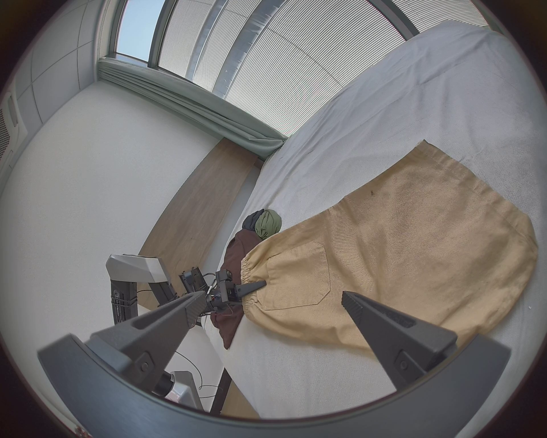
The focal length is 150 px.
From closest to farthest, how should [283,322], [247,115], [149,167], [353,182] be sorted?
[283,322]
[353,182]
[149,167]
[247,115]

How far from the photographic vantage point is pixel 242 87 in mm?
918

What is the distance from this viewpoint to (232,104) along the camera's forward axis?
3.235ft

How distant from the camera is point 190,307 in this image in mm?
71

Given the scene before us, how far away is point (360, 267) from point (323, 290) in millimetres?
71

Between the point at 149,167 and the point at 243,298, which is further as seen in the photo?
the point at 149,167

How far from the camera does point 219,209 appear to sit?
104.5 cm

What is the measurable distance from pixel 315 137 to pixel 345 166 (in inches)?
15.31

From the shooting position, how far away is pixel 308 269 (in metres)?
0.265

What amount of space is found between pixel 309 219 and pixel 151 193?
107.8 cm

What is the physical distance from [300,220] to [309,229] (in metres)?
0.110

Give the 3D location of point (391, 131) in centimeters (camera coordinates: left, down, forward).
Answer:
(-27.2, -20.1, 25.1)

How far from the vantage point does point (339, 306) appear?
0.603ft

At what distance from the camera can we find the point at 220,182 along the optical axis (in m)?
1.118

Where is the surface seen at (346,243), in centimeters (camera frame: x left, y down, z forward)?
(-12.2, 4.0, 22.9)

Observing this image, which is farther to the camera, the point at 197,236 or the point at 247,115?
the point at 247,115

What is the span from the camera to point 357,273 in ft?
0.627

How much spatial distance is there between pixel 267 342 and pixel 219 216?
2.943 feet

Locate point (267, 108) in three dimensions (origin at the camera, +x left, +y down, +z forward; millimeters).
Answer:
(44, -903, 1037)

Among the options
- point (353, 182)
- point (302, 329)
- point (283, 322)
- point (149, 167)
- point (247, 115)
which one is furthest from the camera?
point (247, 115)

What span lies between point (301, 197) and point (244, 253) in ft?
0.931

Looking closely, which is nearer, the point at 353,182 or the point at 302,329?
the point at 302,329

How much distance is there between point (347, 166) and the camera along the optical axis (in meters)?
0.342
